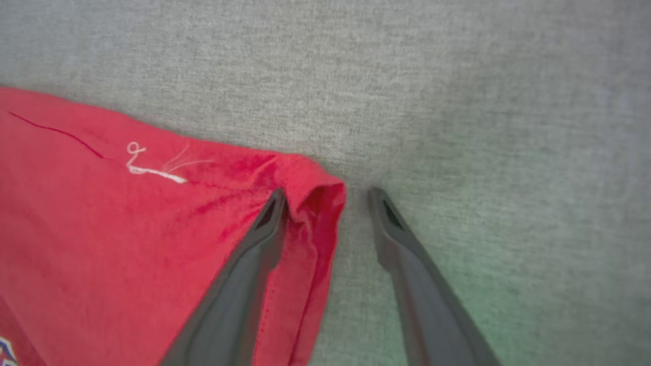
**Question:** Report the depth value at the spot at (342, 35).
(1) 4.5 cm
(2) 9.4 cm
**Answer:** 2

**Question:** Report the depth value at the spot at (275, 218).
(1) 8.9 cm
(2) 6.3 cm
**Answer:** 1

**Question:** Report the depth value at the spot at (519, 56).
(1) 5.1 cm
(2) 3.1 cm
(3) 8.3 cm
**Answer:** 3

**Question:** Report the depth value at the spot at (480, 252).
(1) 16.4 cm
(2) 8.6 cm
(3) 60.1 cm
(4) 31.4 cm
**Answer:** 2

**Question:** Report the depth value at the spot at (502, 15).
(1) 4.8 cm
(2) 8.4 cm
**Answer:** 2

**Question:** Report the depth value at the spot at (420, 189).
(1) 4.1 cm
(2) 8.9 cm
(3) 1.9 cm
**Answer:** 2

